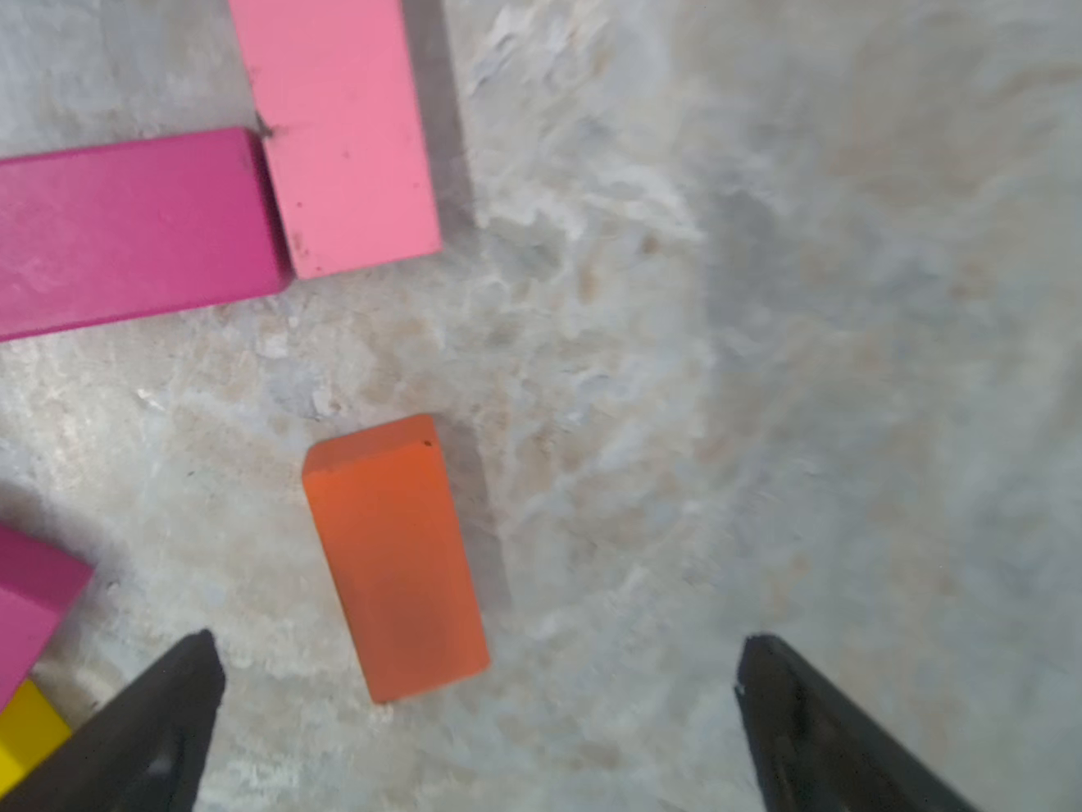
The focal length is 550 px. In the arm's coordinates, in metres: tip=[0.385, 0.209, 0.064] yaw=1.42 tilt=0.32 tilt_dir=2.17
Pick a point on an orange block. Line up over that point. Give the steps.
Orange block: at (395, 559)
Where the gripper would land: (461, 557)
Error right in the picture ~ -0.014 m
Error up in the picture ~ 0.001 m
Picture right, in the arm's axes = (cos(yaw), sin(yaw)) = (cos(1.42), sin(1.42)) = (0.150, 0.989)
Picture up, in the arm's axes = (-sin(yaw), cos(yaw)) = (-0.989, 0.150)
Move = error right * picture right + error up * picture up = -0.014 * (0.150, 0.989) + 0.001 * (-0.989, 0.150) = (-0.003, -0.014) m
New position = tip + move = (0.385, 0.209) + (-0.003, -0.014) = (0.382, 0.195) m
Distance to move = sqrt((-0.003)**2 + (-0.014)**2) = 0.014 m
Lined up before the move (within 0.02 m)? 0.014 < 0.02, so yes
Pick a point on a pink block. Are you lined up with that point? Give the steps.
Pink block: at (325, 75)
Where the gripper would land: (461, 557)
Error right in the picture ~ -0.023 m
Error up in the picture ~ 0.092 m
Picture right, in the arm's axes = (cos(yaw), sin(yaw)) = (cos(1.42), sin(1.42)) = (0.150, 0.989)
Picture up, in the arm's axes = (-sin(yaw), cos(yaw)) = (-0.989, 0.150)
Move = error right * picture right + error up * picture up = -0.023 * (0.150, 0.989) + 0.092 * (-0.989, 0.150) = (-0.094, -0.009) m
New position = tip + move = (0.385, 0.209) + (-0.094, -0.009) = (0.291, 0.200) m
Distance to move = sqrt((-0.094)**2 + (-0.009)**2) = 0.094 m
Lined up (within 0.02 m)? 0.094 >= 0.02, so no
